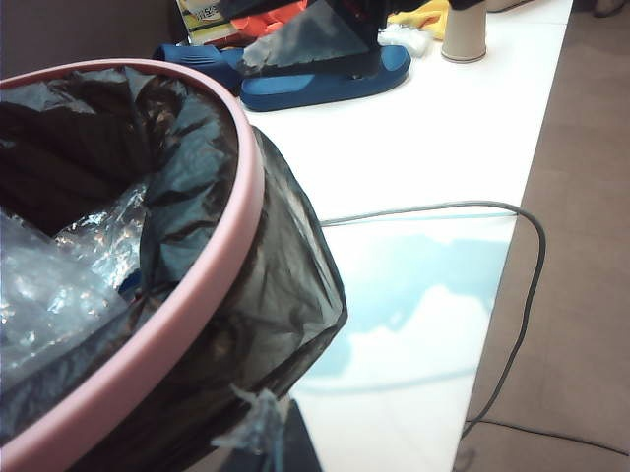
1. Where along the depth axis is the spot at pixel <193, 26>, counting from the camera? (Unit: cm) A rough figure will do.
81 cm from the camera.
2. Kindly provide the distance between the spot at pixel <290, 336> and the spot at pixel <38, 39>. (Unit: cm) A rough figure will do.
76 cm
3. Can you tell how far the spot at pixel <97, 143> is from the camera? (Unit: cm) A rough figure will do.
23 cm, roughly.
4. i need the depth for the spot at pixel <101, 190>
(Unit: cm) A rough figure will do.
The spot at pixel <101, 190> sits about 25 cm away.
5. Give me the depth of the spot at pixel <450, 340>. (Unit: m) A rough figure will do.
About 0.40 m from the camera.
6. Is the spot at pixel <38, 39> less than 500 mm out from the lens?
no
